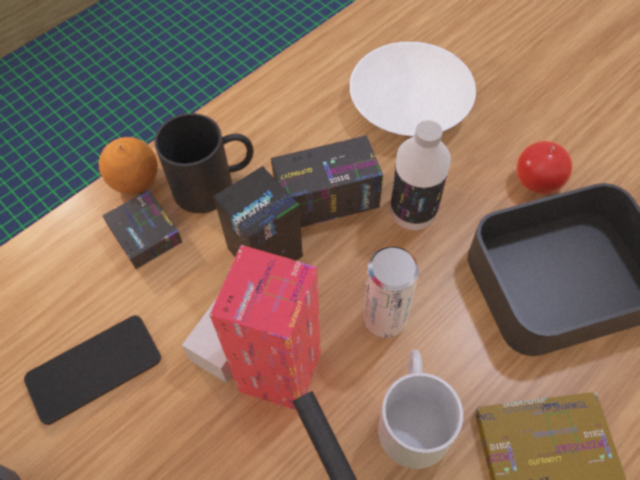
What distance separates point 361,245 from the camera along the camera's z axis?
86.1 cm

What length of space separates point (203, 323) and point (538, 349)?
1.258ft

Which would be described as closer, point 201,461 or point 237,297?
point 237,297

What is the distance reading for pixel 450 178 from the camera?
35.93 inches

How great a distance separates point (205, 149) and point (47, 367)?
1.111ft

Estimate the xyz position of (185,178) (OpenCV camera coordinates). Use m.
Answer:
(-0.166, -0.076, 0.821)

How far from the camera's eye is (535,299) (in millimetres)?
815

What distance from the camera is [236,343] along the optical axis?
0.620 metres

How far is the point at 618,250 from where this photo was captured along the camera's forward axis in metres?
0.848

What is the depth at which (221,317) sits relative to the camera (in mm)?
577

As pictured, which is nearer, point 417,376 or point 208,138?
point 417,376

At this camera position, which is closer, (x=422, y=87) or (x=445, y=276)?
(x=445, y=276)

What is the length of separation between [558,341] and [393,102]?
421 millimetres

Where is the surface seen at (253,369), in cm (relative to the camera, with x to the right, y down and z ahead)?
(-6.7, 13.1, 67.3)

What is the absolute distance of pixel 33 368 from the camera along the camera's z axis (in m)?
0.777

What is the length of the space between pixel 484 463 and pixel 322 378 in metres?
0.200

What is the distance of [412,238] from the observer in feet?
2.839
